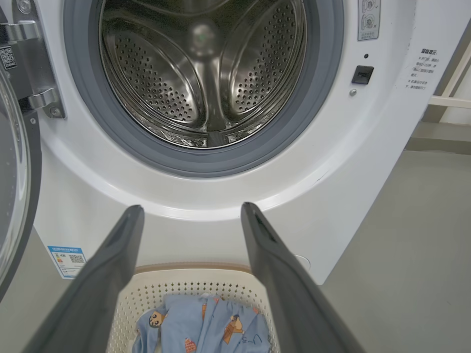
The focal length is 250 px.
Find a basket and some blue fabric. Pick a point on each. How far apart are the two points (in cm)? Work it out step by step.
Basket: pixel (230, 283), depth ≈ 45.2 cm
Blue fabric: pixel (230, 331), depth ≈ 37.6 cm
Difference across the image ≈ 4.0 cm
Depth difference = 45.2 − 37.6 = 7.6 cm
Total distance = √(difference across the image² + depth difference²) = √(4.0² + 7.6²) = 8.6 cm
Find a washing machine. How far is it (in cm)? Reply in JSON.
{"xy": [81, 105], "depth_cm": 31.8}
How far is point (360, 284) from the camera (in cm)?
55.9
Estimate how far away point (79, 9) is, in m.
0.257
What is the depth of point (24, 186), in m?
0.186
